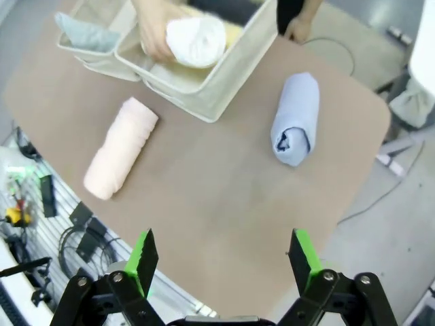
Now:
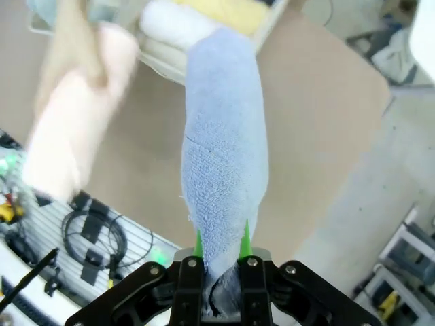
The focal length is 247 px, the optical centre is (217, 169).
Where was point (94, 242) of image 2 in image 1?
[86, 261]
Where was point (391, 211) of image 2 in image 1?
[416, 275]
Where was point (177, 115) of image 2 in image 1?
[170, 134]
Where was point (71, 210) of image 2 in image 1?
[71, 225]
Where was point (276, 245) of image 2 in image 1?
[262, 282]
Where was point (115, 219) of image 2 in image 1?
[109, 242]
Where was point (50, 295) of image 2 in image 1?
[36, 304]
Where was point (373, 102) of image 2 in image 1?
[373, 126]
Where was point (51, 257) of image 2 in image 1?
[43, 264]
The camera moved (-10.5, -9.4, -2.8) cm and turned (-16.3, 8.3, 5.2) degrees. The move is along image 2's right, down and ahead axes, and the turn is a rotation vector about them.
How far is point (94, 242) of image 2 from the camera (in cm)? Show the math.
In image 1: (86, 261)
Lens distortion: too large to triangulate
Estimated depth ≈ 70.7 cm
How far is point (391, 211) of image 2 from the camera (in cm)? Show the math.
In image 1: (416, 275)
Lens distortion: too large to triangulate
Estimated depth ≈ 150.6 cm
